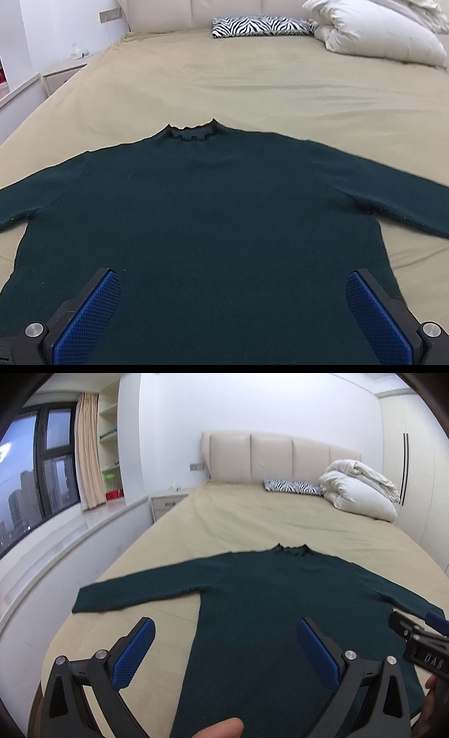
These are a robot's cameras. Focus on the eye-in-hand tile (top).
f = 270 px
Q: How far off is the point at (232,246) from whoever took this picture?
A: ~258 millimeters.
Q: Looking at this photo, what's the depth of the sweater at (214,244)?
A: ~259 millimeters.
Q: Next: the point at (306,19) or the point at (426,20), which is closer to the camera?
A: The point at (426,20).
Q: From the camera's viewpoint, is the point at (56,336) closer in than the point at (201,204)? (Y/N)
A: Y.
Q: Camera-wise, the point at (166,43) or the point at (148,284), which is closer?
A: The point at (148,284).
